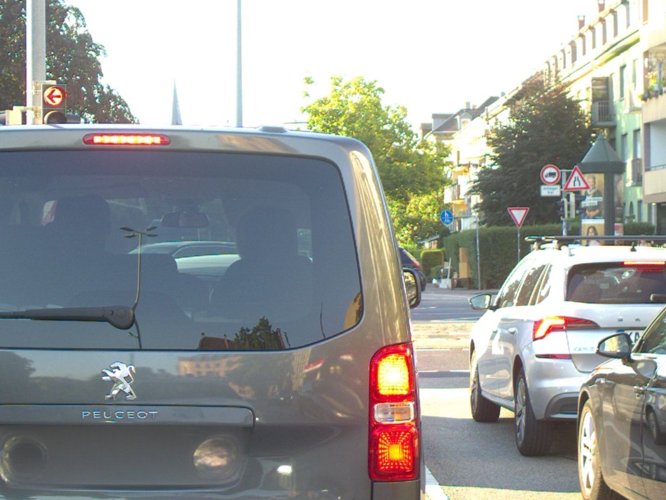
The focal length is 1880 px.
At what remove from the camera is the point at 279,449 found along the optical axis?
5457 millimetres

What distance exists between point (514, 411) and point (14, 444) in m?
11.1

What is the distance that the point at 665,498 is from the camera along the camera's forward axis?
10553mm

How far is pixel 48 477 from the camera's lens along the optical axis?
552cm

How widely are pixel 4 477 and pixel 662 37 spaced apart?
70106 millimetres

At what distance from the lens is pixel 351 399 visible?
5.52 metres

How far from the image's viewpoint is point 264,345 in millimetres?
5521

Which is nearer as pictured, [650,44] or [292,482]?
[292,482]

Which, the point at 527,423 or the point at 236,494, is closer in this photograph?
the point at 236,494

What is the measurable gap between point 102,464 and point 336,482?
2.25 feet

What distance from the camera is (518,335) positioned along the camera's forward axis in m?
14.7

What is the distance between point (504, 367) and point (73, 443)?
10.3 metres

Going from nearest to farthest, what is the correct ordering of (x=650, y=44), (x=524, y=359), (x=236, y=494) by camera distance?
(x=236, y=494) < (x=524, y=359) < (x=650, y=44)

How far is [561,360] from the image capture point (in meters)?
13.1

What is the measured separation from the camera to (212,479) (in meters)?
5.51

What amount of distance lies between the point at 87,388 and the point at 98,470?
24cm

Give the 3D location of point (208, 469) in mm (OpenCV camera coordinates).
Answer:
(-362, 636, 5473)

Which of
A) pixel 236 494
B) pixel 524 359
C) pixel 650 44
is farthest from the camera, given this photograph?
pixel 650 44

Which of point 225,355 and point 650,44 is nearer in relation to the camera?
point 225,355

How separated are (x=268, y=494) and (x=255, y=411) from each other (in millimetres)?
248

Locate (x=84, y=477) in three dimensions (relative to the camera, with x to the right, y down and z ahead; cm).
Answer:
(-72, 66, 546)

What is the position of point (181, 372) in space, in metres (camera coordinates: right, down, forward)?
(-0.44, 0.36, 5.47)

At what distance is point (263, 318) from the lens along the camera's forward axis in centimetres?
557
